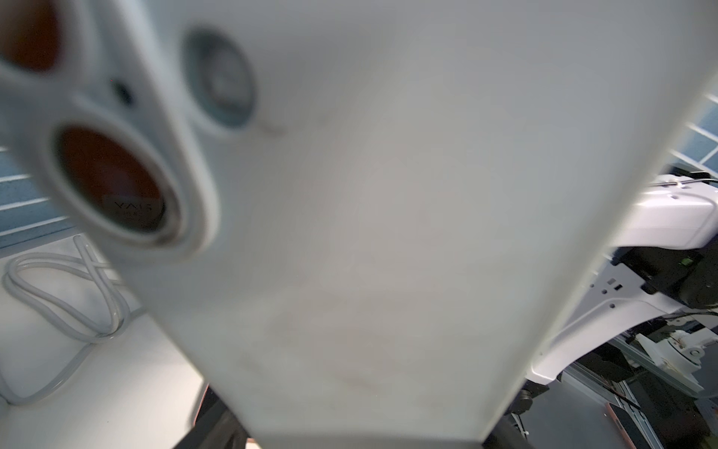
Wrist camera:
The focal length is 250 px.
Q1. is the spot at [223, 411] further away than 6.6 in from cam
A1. No.

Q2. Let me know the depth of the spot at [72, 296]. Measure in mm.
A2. About 337 mm.

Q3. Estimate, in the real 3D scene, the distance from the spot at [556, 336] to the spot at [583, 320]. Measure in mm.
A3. About 42 mm.

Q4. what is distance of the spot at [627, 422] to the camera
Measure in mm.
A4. About 613 mm.

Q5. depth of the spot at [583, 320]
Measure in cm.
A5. About 34 cm.

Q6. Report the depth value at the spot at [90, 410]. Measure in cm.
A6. About 27 cm.

